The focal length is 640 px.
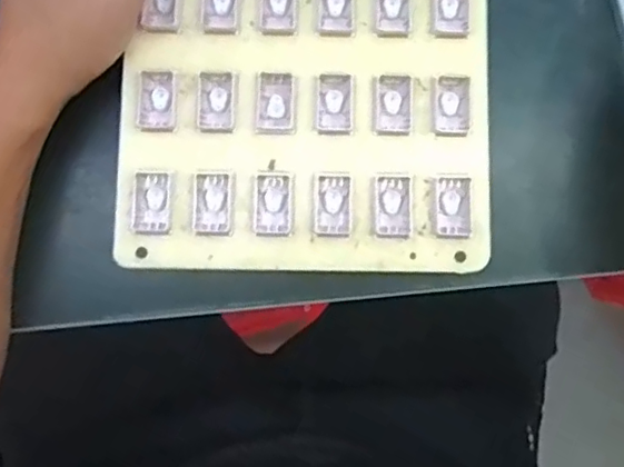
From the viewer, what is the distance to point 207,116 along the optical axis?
35.0 centimetres

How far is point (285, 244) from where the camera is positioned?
1.133 ft

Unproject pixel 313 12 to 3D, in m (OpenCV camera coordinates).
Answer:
(0.000, -0.123, 0.341)

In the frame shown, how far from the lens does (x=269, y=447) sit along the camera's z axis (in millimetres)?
433

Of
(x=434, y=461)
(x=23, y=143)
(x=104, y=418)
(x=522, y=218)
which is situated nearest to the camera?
(x=23, y=143)

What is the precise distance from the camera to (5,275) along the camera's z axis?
1.138 ft

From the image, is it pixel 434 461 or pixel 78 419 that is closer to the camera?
pixel 434 461

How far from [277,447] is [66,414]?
0.17 meters

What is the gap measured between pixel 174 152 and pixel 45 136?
6.7cm

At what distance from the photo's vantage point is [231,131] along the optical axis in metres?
0.35

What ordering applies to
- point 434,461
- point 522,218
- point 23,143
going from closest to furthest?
point 23,143, point 522,218, point 434,461

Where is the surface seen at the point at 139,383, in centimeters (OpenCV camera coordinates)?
(-12.5, 10.5, 49.0)

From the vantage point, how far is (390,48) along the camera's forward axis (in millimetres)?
342

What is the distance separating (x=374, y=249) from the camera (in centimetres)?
34.3

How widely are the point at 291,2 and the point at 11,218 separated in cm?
18.8

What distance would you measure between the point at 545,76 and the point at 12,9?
0.956 feet

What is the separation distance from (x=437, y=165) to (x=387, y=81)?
0.05 m

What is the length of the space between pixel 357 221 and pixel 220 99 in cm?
10.1

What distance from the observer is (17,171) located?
1.086 feet

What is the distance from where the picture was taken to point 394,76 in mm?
342

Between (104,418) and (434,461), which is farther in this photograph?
(104,418)

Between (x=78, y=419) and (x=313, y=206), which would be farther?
(x=78, y=419)

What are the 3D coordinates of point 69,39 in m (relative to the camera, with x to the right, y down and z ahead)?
(-0.119, -0.096, 0.307)
